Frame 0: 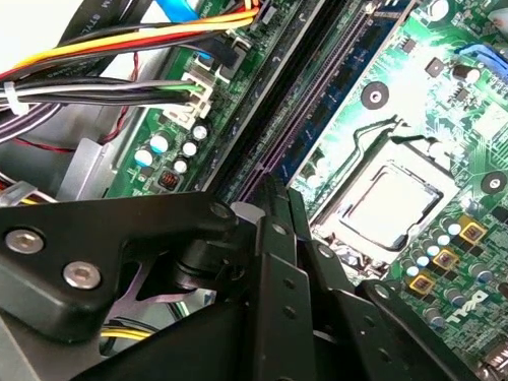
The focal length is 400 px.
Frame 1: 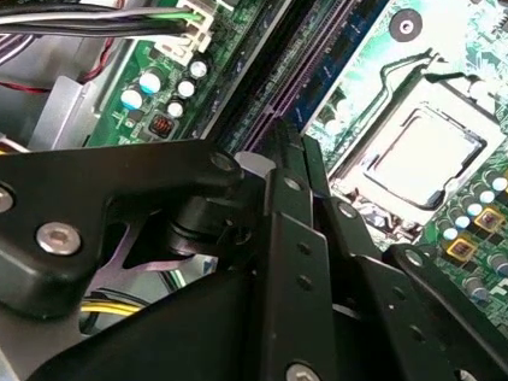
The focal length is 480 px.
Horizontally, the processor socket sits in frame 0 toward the right.
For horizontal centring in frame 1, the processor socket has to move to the left.
